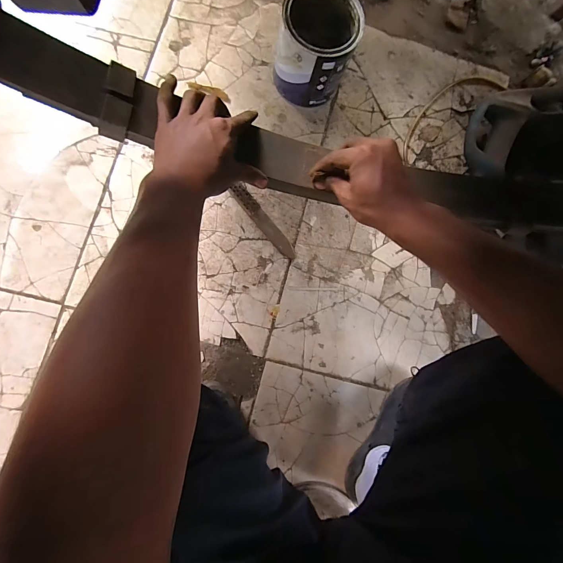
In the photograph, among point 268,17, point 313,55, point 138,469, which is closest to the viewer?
point 138,469

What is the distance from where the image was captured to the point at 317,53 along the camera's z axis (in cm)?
52.0

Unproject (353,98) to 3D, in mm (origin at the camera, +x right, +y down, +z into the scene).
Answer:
(164, -414, 679)

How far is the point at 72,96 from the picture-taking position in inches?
11.83

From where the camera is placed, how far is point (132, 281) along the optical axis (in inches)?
7.99

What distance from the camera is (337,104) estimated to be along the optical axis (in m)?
0.68

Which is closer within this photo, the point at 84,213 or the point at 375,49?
the point at 84,213

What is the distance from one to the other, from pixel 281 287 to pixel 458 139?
21.38 inches

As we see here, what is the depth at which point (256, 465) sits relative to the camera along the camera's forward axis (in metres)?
0.28

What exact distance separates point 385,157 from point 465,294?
16.0cm

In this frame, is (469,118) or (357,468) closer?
(357,468)

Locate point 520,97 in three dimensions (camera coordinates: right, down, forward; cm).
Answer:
(50.1, -38.6, 62.9)

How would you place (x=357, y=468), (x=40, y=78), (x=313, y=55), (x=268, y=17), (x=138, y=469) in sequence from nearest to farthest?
(x=138, y=469)
(x=40, y=78)
(x=313, y=55)
(x=357, y=468)
(x=268, y=17)

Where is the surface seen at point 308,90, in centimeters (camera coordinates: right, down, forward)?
(5.6, -38.9, 61.1)

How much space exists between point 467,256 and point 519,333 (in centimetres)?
7.8

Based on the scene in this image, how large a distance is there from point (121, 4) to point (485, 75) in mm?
821

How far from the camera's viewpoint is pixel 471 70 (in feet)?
2.31

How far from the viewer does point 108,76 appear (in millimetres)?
314

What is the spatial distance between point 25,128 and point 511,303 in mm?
843

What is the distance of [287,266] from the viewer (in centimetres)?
65.3

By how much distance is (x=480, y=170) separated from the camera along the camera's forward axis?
0.68 m

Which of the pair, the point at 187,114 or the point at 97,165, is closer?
the point at 187,114

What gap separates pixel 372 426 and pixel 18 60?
0.74 m
